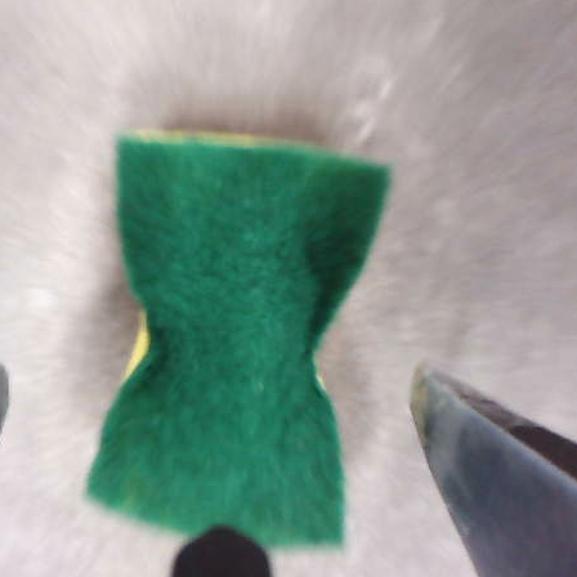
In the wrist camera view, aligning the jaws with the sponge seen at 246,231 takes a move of 0.008 meters right and 0.031 meters up.
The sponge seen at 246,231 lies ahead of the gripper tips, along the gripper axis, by 0.015 meters.
